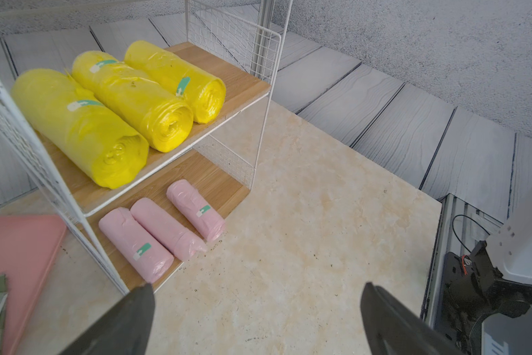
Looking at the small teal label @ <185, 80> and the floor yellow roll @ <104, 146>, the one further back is the small teal label.
